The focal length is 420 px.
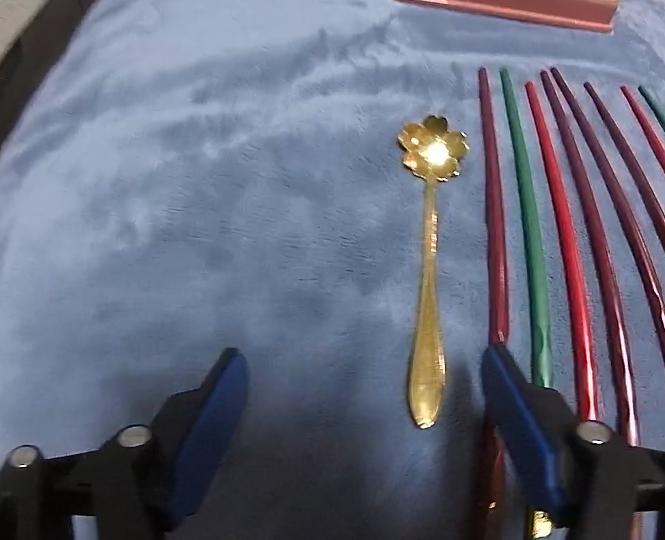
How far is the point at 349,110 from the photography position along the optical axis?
0.591 feet

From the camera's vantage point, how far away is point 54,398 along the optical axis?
0.124 meters

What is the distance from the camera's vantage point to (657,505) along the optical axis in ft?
0.183

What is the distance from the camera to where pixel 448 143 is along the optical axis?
0.545 feet

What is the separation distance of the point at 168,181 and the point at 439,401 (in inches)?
5.16

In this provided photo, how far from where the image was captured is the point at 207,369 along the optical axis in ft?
0.436

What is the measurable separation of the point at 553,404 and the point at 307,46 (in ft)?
0.656

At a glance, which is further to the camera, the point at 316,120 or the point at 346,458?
the point at 316,120

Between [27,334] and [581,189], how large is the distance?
24.5cm

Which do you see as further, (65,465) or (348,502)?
(348,502)

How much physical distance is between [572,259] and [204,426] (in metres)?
0.149

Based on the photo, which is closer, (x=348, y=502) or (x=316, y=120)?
(x=348, y=502)

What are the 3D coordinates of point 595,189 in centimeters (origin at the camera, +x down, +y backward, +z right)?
(-3.7, -17.2, 12.6)

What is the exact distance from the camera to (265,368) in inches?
5.30

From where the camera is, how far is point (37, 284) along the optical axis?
13.8 cm

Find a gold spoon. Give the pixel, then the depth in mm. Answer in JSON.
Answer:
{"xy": [427, 266], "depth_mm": 151}

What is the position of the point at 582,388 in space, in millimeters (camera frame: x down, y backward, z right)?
(47, -134, 93)

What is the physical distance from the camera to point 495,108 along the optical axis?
187 mm
